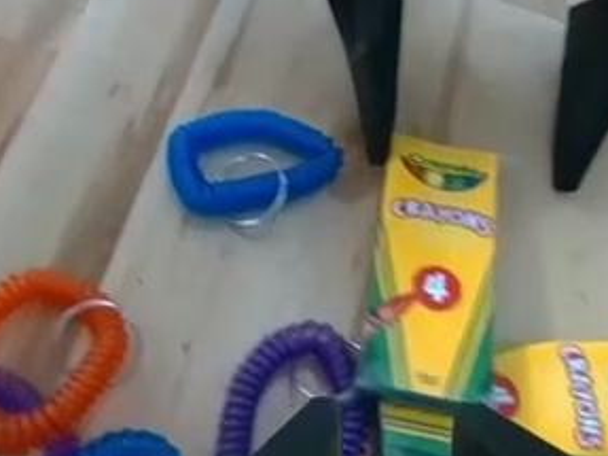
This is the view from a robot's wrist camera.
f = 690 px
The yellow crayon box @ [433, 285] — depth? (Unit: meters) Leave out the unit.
0.204
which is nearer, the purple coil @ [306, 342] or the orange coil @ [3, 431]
orange coil
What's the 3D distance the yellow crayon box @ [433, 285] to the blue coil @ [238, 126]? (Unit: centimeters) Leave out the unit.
8.6
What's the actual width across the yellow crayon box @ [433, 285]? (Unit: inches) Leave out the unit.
1.4
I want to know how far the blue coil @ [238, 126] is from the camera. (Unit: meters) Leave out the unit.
0.229
